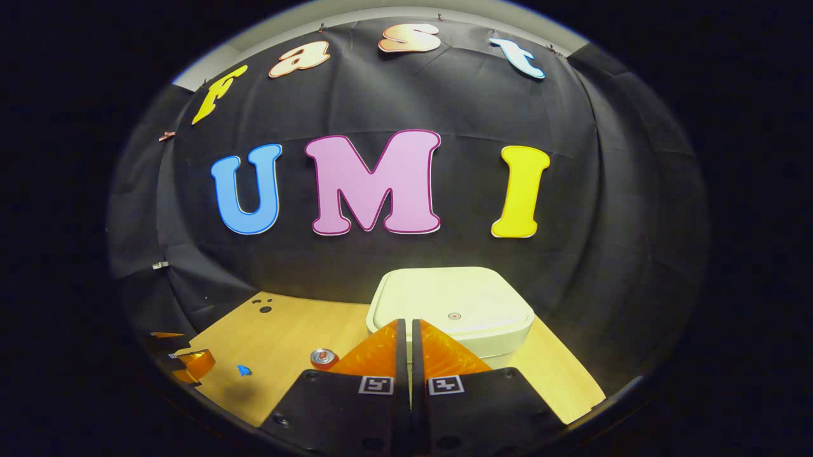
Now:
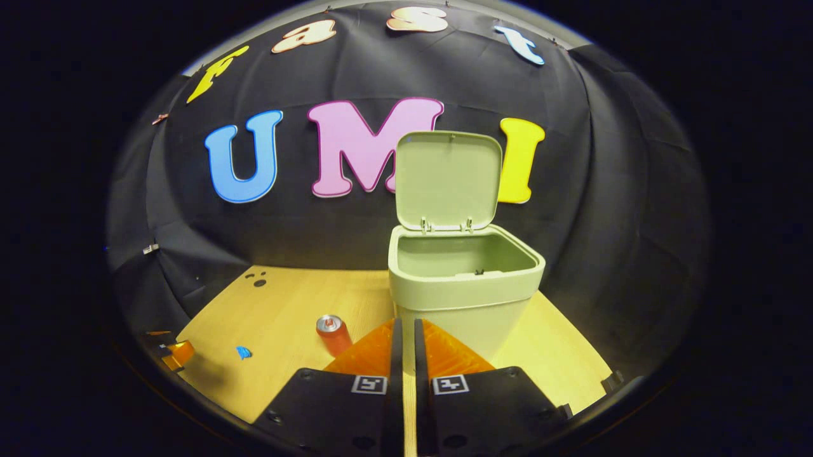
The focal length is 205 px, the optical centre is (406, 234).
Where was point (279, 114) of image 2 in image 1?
[279, 148]
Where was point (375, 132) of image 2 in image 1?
[371, 169]
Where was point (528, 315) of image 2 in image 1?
[528, 349]
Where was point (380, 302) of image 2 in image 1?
hidden
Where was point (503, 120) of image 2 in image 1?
[504, 149]
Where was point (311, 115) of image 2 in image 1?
[308, 151]
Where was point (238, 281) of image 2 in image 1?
[245, 305]
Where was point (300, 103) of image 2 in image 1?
[298, 136]
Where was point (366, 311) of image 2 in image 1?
hidden
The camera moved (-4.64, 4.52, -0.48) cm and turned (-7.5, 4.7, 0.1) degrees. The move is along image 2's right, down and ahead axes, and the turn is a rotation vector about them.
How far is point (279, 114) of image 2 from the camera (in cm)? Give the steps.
Match in image 1: (279, 148)
Lens distortion: too large to triangulate
Depth by eye ≈ 36.8 cm
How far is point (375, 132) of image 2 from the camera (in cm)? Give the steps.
Match in image 1: (371, 169)
Lens distortion: too large to triangulate
Depth by eye ≈ 43.9 cm
